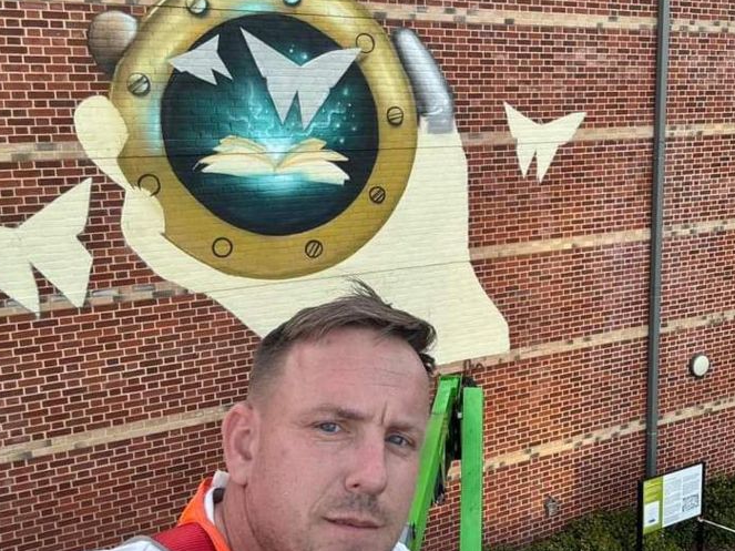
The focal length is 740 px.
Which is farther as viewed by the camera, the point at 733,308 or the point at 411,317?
the point at 733,308

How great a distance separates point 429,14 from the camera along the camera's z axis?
6907 mm

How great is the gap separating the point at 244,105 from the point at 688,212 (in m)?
5.39

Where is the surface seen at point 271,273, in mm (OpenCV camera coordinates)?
(-840, -20, 6643)

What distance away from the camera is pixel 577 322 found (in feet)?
26.7

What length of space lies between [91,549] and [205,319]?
213 cm

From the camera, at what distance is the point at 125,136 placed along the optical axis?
5.98 meters

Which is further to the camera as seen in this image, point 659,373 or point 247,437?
point 659,373

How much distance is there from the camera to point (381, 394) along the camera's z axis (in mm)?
1590

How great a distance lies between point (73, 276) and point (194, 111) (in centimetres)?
161

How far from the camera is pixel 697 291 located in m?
8.75

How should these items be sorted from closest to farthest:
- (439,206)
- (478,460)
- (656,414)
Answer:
(478,460), (439,206), (656,414)

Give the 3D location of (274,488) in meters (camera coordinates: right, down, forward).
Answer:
(-0.19, 0.45, 1.58)

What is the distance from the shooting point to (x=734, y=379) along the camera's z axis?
30.4ft

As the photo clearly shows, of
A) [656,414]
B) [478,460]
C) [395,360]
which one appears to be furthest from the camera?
[656,414]

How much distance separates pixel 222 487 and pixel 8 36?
488cm

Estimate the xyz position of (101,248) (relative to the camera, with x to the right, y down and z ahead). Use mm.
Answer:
(-2070, -209, 6031)

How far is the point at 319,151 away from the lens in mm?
6635

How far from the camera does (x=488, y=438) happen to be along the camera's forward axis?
7851mm

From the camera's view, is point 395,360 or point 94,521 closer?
point 395,360

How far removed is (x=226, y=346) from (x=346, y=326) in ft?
16.9

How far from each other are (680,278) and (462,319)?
3.04 metres

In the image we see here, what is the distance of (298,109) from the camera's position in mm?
6490
